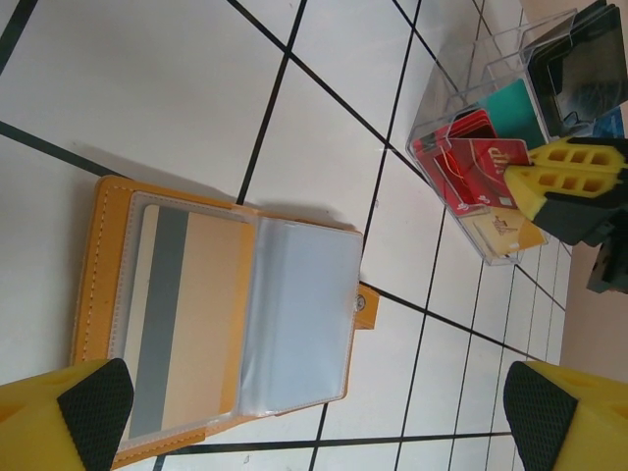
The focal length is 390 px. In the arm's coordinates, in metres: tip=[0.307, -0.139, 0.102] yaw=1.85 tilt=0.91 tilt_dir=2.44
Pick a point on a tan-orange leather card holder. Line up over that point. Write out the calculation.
Tan-orange leather card holder: pixel (108, 324)
Spot straight below the gripper: (164, 326)
Offset right in the image ≈ -0.021 m
Offset up in the image ≈ 0.004 m
Image right, in the arm's axes = (cos(yaw), sin(yaw)) = (cos(1.85), sin(1.85)) = (-0.276, 0.961)
Image up, in the arm's axes = (-sin(yaw), cos(yaw)) = (-0.961, -0.276)
Move = offset right × image right + offset up × image up = -0.021 × (-0.276, 0.961) + 0.004 × (-0.961, -0.276) = (0.002, -0.021) m
New position = tip + move = (0.307, -0.139) + (0.002, -0.021) = (0.309, -0.160) m
Distance to move = √(0.002² + (-0.021)²) = 0.021 m
Lined up to begin with (within 0.02 m)? 0.021 ≥ 0.02, so no
